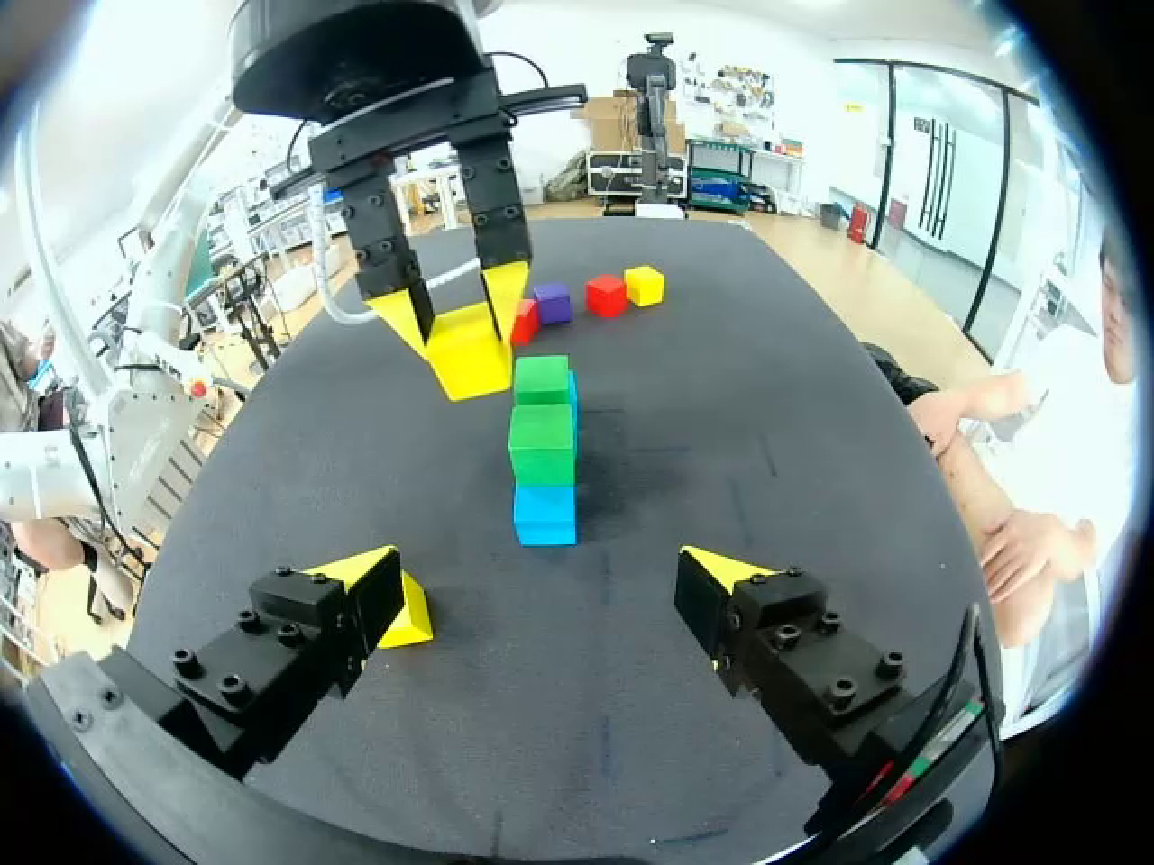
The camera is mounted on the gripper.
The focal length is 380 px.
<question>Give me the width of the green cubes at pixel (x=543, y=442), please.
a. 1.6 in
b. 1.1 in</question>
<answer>b. 1.1 in</answer>
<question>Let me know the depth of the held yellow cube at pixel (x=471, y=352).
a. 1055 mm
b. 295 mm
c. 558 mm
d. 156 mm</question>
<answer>d. 156 mm</answer>
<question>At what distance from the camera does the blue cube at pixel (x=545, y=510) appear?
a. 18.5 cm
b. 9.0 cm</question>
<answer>a. 18.5 cm</answer>
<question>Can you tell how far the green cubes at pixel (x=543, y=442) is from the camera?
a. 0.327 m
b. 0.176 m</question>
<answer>b. 0.176 m</answer>
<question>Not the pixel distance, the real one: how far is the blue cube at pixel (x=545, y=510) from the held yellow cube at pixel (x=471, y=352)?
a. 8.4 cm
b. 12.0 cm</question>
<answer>a. 8.4 cm</answer>
